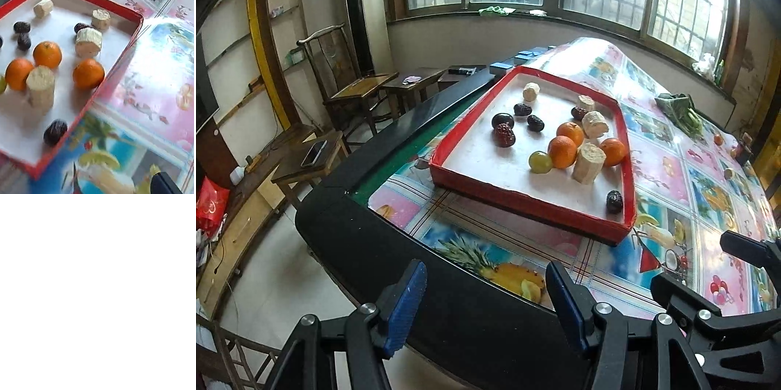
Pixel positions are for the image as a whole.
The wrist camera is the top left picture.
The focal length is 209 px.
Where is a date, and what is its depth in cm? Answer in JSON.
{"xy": [55, 132], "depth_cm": 19.4}
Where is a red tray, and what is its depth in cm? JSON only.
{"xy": [67, 100], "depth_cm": 23.1}
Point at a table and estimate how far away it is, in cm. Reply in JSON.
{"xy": [187, 131], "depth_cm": 21.3}
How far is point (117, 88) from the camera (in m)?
0.25
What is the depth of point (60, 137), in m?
0.19
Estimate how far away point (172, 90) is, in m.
0.25
